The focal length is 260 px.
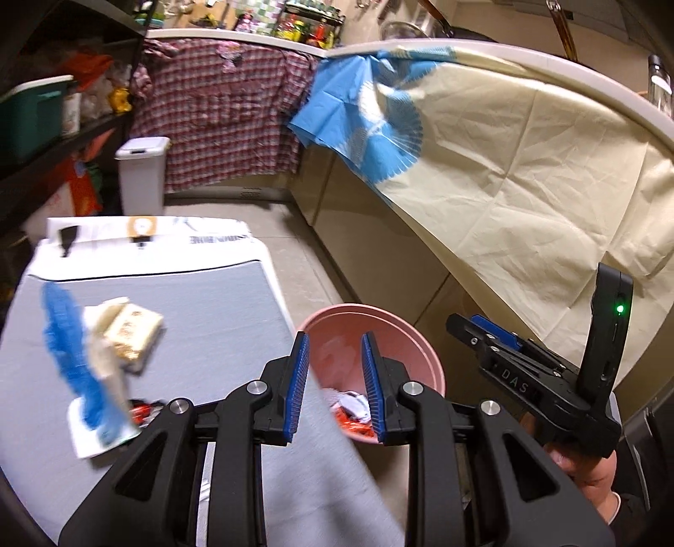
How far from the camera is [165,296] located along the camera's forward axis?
0.972ft

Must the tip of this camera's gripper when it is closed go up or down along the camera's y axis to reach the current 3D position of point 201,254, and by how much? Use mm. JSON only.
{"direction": "up", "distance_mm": 66}

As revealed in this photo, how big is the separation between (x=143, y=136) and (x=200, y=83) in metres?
0.323

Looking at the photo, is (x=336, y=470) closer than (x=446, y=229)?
Yes

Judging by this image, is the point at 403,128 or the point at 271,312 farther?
the point at 403,128

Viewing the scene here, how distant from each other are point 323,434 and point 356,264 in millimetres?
582

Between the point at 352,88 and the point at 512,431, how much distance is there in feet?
2.803

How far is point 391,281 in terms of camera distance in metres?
0.636

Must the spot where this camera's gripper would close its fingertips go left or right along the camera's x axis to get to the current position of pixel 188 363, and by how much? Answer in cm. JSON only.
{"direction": "left", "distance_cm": 16.4}

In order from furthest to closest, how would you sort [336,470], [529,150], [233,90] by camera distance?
[233,90], [529,150], [336,470]

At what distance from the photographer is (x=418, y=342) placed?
1.453ft

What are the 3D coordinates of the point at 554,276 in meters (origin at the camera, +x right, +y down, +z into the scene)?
(0.287, 0.003, 0.253)

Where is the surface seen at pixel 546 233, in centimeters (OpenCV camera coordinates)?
(28.4, -5.5, 26.5)

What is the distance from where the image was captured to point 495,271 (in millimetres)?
330

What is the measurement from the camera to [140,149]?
2.093 ft

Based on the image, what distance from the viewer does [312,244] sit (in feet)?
3.644

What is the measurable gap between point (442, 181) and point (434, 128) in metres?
0.109

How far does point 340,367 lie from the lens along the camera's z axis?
530 millimetres

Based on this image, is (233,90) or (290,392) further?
(233,90)

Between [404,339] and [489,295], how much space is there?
0.183 m

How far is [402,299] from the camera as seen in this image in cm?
60.6

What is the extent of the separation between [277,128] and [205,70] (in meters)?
0.431

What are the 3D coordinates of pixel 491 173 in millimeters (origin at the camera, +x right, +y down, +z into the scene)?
(248, -162, 342)

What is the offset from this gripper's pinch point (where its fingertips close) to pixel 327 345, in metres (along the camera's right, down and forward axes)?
(-0.019, 0.099, 0.346)

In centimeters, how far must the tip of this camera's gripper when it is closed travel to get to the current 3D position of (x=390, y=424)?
6.9

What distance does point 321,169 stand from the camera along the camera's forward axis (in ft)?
3.070

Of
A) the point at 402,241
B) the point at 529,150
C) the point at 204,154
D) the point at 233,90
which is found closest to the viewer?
the point at 529,150
